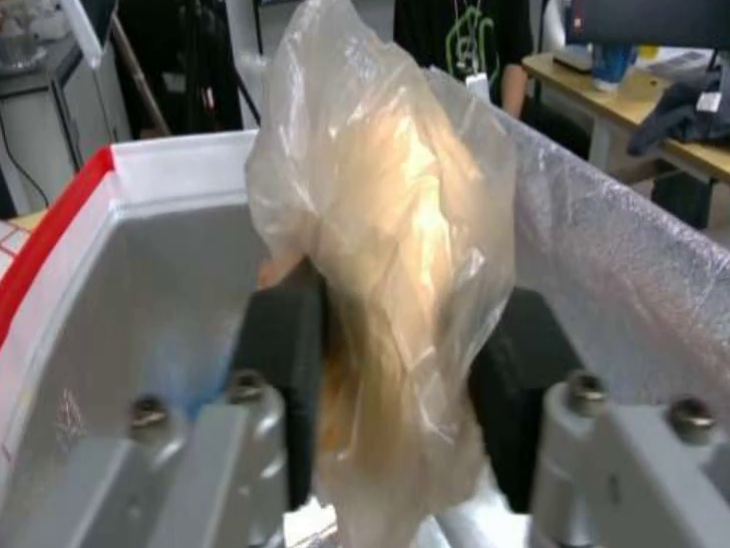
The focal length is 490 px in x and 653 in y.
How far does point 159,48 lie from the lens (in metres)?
2.377

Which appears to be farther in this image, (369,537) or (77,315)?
(77,315)

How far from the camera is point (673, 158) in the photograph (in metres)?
0.997

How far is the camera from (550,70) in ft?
4.269

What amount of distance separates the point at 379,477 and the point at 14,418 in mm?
121

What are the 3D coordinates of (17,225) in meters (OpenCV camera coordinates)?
(-0.755, -0.079, 1.016)

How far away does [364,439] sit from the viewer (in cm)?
11.6

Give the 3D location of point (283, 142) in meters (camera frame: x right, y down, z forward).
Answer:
(-0.020, -0.024, 0.118)

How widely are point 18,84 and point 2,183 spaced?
0.487 m

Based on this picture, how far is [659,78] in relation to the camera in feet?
3.932

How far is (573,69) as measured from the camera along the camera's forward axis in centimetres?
129.2

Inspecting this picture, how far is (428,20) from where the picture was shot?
1578 mm

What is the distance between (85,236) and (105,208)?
0.065ft

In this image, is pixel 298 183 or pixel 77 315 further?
pixel 77 315

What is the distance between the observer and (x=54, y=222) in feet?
0.635

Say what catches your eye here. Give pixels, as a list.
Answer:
- wrap (386, 228)

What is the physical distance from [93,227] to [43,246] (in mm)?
28
